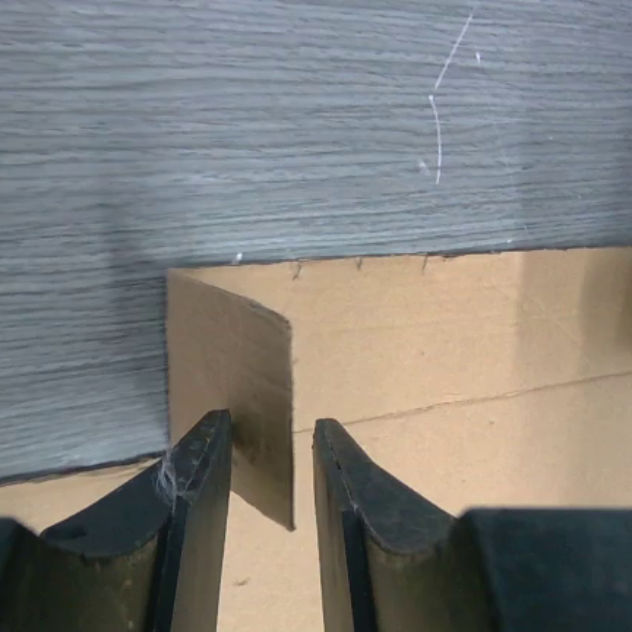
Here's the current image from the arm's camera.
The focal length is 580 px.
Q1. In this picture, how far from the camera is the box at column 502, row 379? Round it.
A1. About 24 cm

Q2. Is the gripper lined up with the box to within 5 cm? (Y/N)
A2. N

